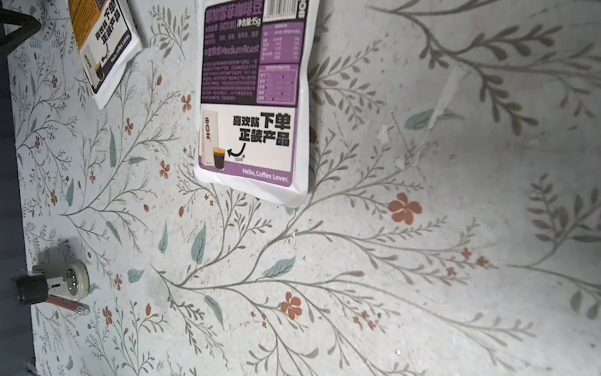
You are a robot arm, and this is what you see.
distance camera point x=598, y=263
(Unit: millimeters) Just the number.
128
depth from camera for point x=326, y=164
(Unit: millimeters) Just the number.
194
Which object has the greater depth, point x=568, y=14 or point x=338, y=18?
point x=338, y=18
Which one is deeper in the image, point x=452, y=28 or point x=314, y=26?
point x=314, y=26
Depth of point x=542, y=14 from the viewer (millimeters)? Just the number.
137
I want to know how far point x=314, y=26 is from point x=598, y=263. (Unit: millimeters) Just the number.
151
